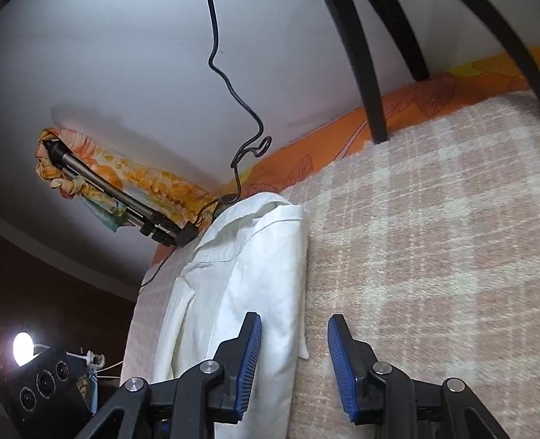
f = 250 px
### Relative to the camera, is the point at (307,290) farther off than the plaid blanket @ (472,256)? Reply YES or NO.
YES

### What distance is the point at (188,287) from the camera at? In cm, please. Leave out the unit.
27

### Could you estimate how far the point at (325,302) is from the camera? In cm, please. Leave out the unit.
14

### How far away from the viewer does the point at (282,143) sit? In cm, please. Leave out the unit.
28

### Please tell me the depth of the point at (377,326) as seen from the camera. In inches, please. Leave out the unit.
4

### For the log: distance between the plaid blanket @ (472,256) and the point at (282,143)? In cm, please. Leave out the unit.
24

